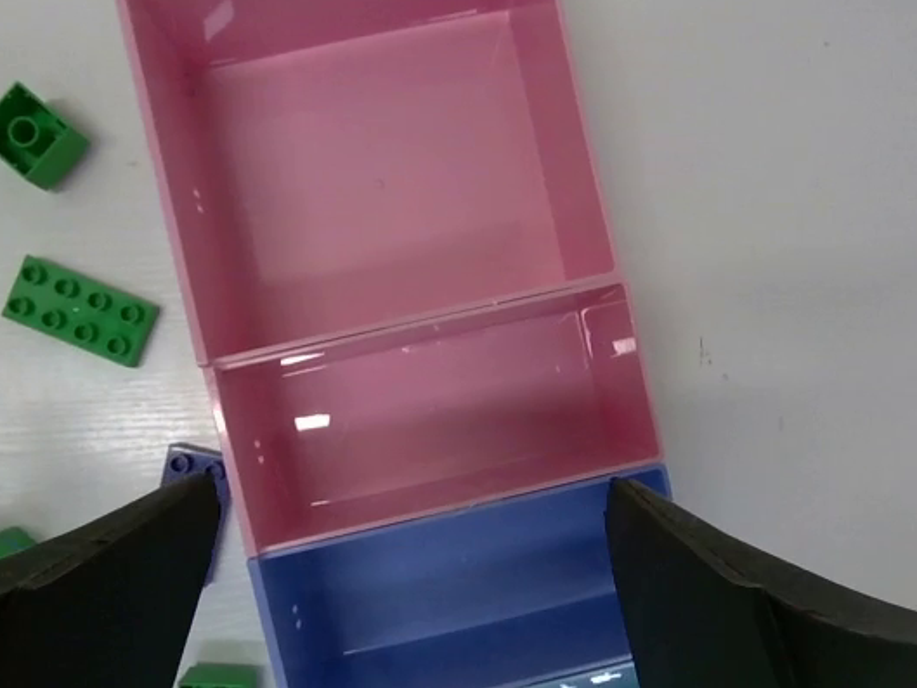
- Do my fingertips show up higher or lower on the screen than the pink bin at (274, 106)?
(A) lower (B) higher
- (A)
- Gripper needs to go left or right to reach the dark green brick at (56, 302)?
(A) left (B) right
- (A)
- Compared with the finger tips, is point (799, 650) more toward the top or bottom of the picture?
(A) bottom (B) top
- (A)
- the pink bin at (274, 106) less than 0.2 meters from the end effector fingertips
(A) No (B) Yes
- (A)
